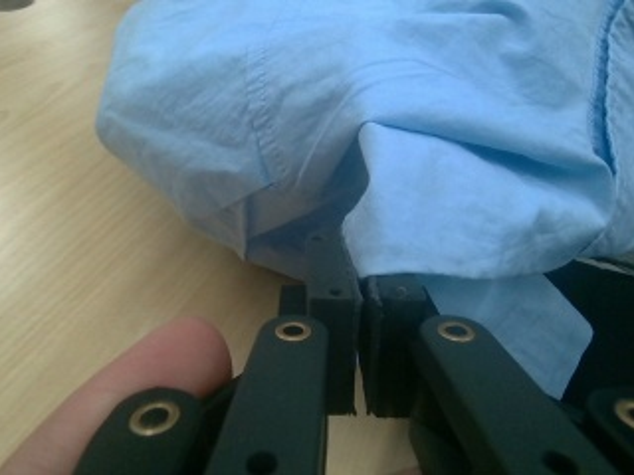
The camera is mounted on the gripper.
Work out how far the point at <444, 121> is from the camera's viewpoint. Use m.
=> 0.102 metres
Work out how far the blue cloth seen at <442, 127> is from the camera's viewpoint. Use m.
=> 0.103 metres
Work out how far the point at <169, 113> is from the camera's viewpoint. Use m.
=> 0.156 metres
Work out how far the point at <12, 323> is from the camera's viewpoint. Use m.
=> 0.195 metres
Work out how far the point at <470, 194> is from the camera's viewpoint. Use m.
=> 0.098 metres
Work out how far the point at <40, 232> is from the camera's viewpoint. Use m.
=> 0.231 metres
